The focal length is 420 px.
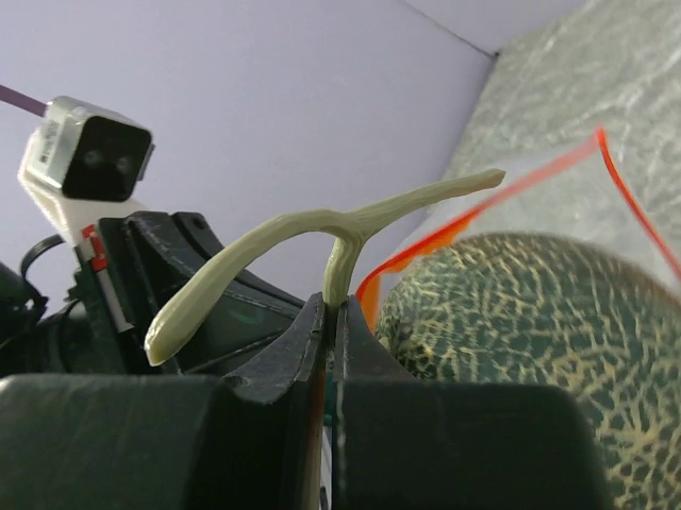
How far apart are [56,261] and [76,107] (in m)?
0.521

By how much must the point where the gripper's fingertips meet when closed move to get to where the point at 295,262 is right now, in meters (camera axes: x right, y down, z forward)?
(-0.086, -0.001, 0.568)

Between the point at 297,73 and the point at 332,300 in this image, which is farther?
the point at 297,73

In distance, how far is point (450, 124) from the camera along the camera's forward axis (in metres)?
0.738

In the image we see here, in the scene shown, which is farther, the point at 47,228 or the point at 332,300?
the point at 47,228

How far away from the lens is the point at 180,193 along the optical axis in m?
0.657

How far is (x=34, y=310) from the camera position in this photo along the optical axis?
0.215 m

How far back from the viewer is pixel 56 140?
7.31 inches

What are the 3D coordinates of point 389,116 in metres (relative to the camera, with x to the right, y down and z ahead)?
(0.070, -0.233, 0.712)

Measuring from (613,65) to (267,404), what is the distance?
527 millimetres

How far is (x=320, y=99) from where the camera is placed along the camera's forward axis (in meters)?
0.681

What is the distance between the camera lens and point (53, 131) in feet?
0.610

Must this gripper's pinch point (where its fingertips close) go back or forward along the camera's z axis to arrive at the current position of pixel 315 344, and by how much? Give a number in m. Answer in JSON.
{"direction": "back", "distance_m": 0.052}

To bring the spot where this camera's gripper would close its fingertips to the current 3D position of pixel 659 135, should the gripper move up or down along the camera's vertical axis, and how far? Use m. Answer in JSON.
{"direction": "up", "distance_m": 0.118}

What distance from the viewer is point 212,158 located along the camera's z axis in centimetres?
65.9

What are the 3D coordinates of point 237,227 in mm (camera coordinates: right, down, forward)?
(-182, -41, 686)

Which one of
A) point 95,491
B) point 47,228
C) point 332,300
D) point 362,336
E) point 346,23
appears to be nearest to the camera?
point 95,491

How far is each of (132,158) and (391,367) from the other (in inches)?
7.49

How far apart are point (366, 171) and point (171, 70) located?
0.340m

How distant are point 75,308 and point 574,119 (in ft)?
1.609

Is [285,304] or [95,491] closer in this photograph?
[95,491]

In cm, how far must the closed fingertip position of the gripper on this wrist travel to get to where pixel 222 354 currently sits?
7.2

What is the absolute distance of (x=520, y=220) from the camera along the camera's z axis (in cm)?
45.6

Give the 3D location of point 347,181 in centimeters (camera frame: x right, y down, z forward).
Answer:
(-0.2, -12.2, 71.4)

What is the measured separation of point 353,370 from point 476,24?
0.733 metres

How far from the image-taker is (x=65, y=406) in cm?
3.3

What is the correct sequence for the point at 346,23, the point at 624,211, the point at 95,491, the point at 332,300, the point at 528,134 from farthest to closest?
the point at 346,23 → the point at 528,134 → the point at 624,211 → the point at 332,300 → the point at 95,491
